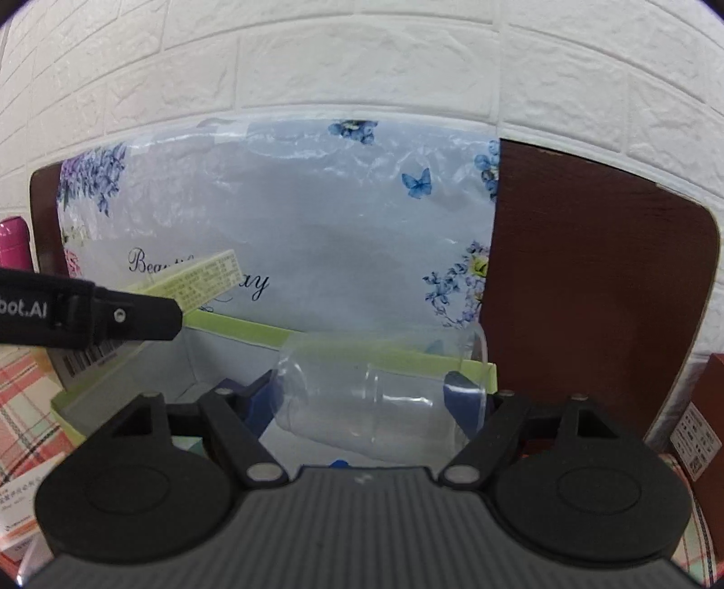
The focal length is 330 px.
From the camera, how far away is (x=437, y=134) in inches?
7.37

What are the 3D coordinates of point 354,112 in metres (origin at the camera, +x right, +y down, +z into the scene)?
(-0.005, -0.125, 0.209)

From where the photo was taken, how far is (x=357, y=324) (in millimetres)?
242

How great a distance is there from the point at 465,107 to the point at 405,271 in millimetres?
120

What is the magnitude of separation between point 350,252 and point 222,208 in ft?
0.347

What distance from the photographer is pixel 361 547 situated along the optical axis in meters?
0.039

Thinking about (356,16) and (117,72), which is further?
(117,72)

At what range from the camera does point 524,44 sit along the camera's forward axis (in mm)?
163

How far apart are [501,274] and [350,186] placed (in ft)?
0.372

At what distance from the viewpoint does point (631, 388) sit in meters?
0.206

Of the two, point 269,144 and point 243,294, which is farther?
point 243,294

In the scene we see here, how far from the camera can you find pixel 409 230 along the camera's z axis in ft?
0.688

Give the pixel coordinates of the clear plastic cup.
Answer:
(362, 398)

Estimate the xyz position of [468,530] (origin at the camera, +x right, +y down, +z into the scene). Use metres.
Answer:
(0.017, 0.037, 0.041)

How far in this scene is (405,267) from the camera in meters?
0.219

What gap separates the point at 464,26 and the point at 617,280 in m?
0.205

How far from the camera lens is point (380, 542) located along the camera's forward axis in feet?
0.131
